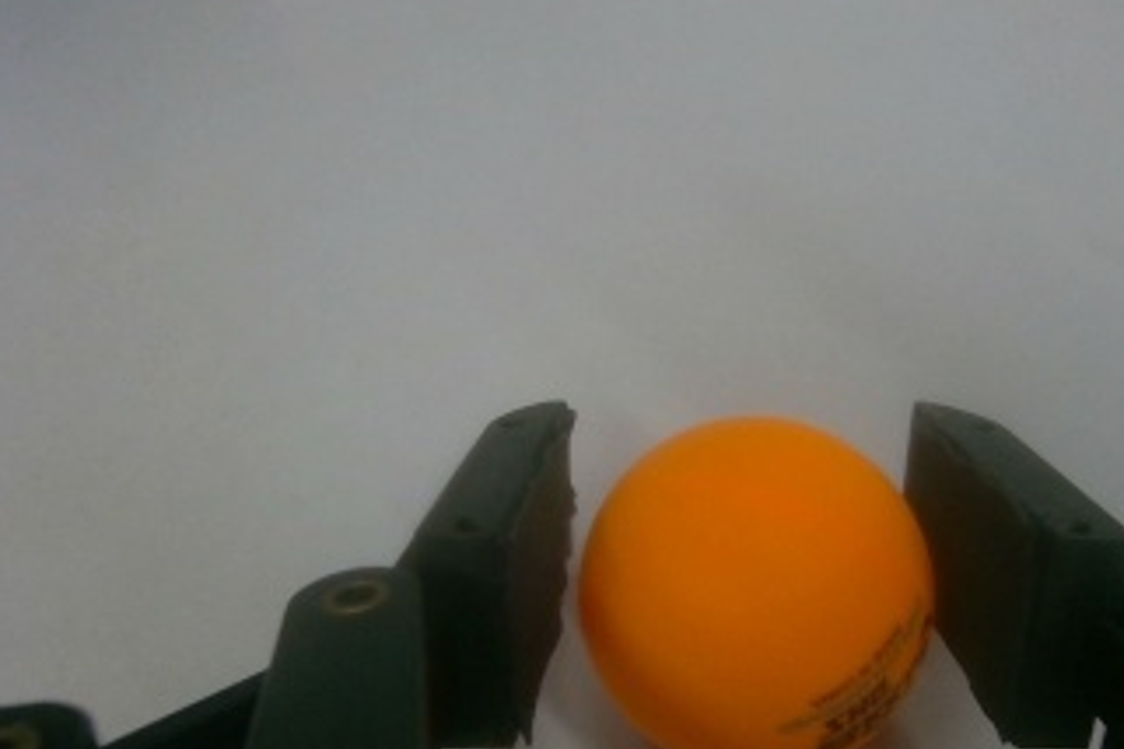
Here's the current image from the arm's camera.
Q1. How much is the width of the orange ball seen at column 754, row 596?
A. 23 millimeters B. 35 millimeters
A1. B

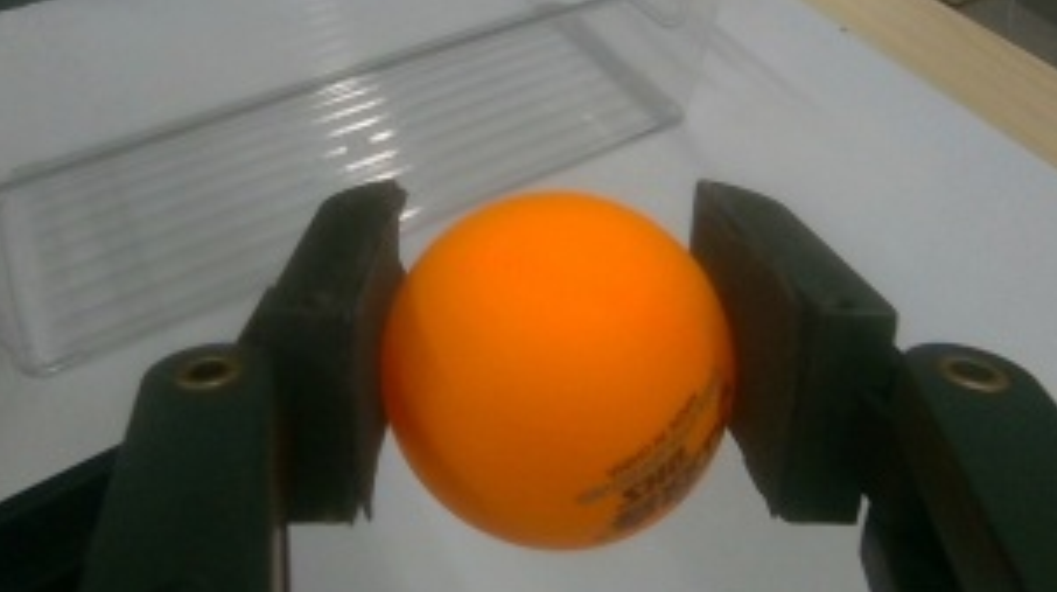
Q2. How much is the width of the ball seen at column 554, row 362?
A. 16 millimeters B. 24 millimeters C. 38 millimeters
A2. C

